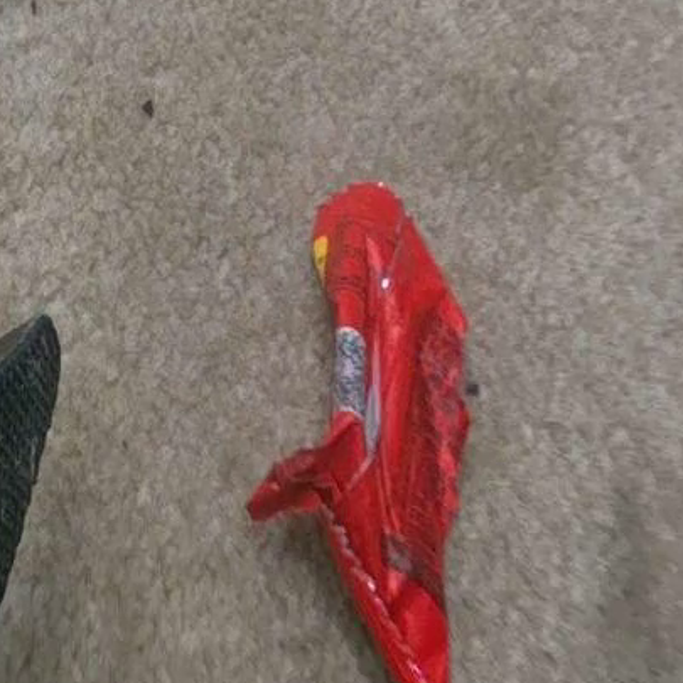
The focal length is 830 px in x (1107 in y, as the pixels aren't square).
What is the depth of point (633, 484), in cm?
15.6
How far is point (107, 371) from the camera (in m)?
0.158
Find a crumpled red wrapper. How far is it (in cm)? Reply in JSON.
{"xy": [387, 454], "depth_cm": 13.8}
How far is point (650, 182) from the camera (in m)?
0.177
